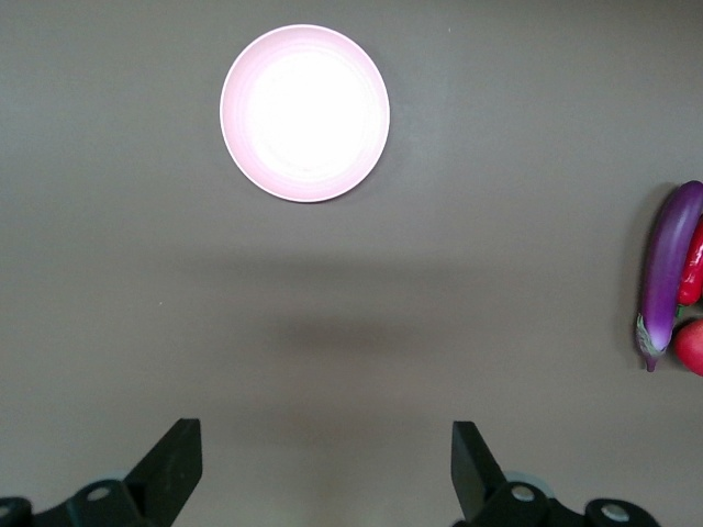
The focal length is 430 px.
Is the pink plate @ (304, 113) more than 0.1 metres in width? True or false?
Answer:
True.
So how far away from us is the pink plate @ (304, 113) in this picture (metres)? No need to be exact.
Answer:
0.51 metres.
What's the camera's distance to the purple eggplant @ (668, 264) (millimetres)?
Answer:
522 millimetres.
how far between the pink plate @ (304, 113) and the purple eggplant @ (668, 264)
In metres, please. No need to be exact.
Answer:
0.48 metres.
